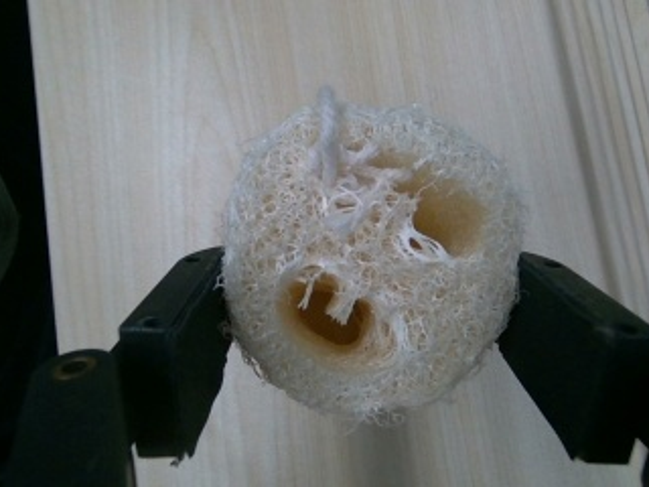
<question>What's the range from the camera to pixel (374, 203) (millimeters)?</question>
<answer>69mm.</answer>
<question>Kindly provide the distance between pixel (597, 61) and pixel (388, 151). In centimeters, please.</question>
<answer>14.8cm.</answer>
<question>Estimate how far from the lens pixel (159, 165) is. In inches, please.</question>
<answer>6.8in.</answer>
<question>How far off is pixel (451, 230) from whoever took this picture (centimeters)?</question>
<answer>7.3cm.</answer>
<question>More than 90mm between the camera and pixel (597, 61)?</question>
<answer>Yes.</answer>
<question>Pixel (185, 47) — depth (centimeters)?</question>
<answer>17.8cm.</answer>
